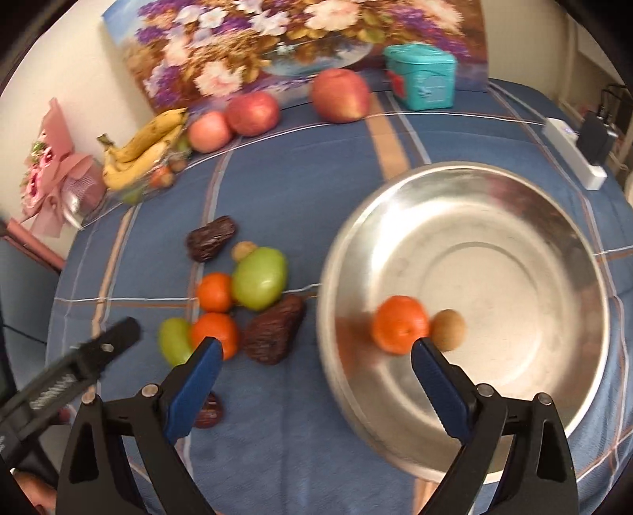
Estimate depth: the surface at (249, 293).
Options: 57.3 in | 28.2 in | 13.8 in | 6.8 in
6.8 in
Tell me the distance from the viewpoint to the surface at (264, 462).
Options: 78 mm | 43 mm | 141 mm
141 mm
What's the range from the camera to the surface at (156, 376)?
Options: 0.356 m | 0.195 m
0.195 m
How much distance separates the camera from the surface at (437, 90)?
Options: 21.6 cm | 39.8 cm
21.6 cm
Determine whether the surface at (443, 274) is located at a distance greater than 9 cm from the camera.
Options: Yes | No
Yes
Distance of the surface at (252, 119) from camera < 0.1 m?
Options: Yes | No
No
